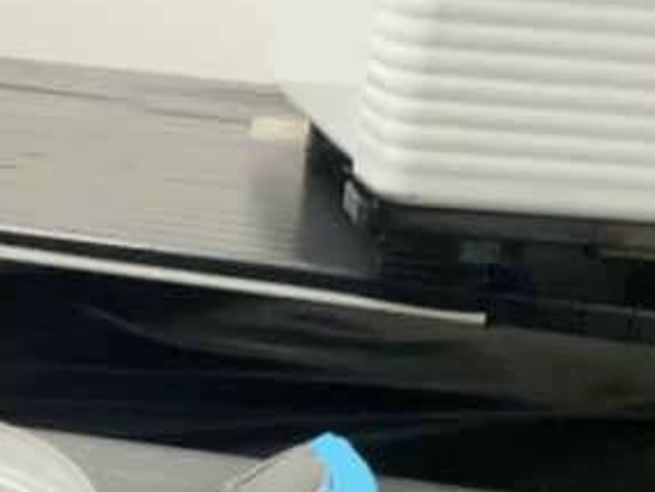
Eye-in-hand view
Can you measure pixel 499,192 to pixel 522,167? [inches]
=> 0.4 in
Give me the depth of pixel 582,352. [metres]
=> 0.983 m
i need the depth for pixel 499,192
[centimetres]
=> 34.7 cm
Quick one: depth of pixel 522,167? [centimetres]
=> 34.5 cm
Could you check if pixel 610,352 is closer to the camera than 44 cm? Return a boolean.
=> false
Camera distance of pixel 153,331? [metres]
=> 0.891 m
